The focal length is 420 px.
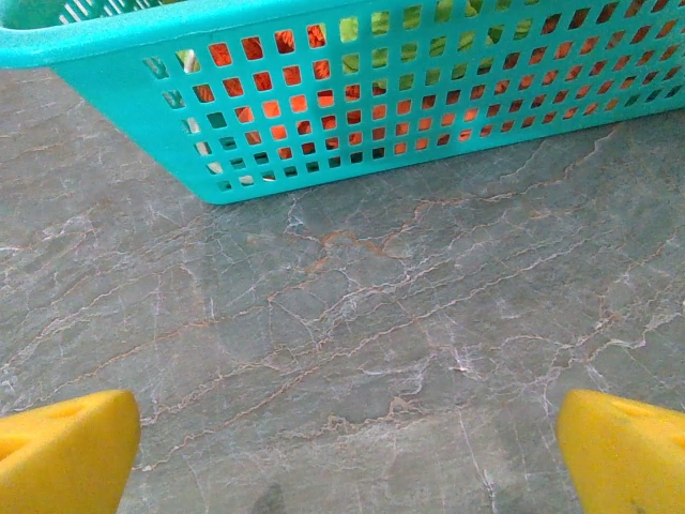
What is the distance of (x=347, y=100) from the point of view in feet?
0.543

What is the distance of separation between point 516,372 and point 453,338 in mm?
25

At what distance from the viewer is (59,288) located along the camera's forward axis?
0.645 ft

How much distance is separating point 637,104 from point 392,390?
190mm

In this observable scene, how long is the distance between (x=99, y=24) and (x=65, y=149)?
0.616 feet

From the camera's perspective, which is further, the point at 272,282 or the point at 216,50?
the point at 272,282

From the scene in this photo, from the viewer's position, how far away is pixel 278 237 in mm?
201

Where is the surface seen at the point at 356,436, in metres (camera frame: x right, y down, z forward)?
(0.003, 0.063, 0.143)

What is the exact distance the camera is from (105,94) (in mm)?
137

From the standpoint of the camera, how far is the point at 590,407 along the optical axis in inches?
3.27

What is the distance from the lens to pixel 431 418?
144mm

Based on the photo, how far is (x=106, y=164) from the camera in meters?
0.250

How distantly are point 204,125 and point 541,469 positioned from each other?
16.9cm

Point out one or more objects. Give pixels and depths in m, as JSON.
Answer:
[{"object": "teal basket", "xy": [321, 118], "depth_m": 0.170}, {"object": "grey table", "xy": [353, 321], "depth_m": 0.170}]

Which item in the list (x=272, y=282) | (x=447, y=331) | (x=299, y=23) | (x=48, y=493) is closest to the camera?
(x=48, y=493)

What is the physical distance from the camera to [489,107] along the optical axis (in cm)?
19.6

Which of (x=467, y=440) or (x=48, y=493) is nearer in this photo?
(x=48, y=493)

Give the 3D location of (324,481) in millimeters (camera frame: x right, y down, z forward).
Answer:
(-7, 75, 136)
